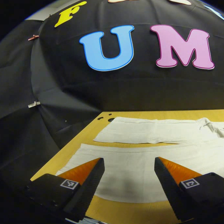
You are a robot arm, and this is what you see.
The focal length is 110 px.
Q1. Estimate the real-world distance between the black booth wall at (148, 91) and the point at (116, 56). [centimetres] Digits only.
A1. 31.7

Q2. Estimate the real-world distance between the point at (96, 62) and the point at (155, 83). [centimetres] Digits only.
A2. 39.2

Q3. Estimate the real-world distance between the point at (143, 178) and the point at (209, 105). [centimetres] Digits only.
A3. 69.3

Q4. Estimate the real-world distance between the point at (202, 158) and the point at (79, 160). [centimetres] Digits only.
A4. 46.6

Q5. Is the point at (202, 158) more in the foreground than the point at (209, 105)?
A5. Yes

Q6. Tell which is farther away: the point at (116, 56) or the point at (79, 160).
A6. point at (116, 56)

